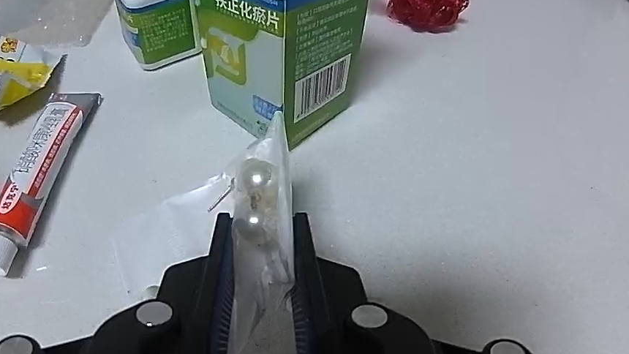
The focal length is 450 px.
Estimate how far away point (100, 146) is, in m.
0.199
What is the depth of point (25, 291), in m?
0.144
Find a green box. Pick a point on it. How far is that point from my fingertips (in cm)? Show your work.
Where the fingertips would meet: pixel (269, 243), depth ≈ 12.9 cm
Green box: pixel (281, 6), depth ≈ 14.8 cm
Forward = object depth − fingertip depth = 14.8 − 12.9 = 1.9 cm
Right of the fingertips ≈ 0.4 cm
Down from the fingertips ≈ -7.4 cm
Distance = √(forward² + right² + down²) = √(1.9² + 0.4² + (-7.4)²) = 7.7 cm
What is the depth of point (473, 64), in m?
0.242
